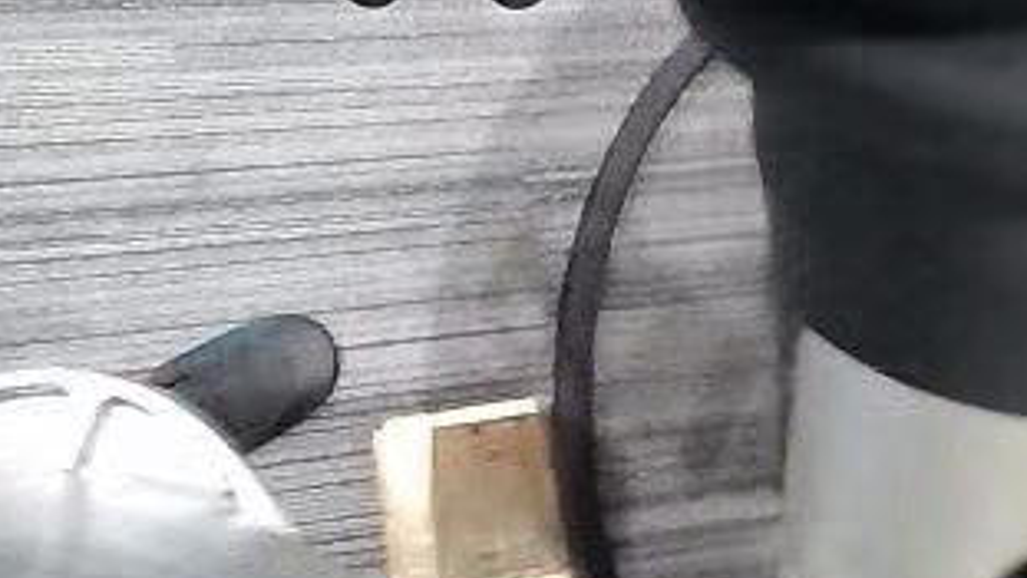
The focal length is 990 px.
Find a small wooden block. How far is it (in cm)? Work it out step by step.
Position in the image: (463, 470)
Endpoints: (388, 519), (551, 493)
Size in the image = sqrt((551 - 388)**2 + (519 - 493)**2) = 165 px
Actual size ~ 9.9 cm
Depth = focal length * actual size / size in the image = 990 * 9.9 / 165 = 59.4 cm
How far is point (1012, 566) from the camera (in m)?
0.072
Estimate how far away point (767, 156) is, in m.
0.073
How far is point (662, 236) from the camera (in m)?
0.647
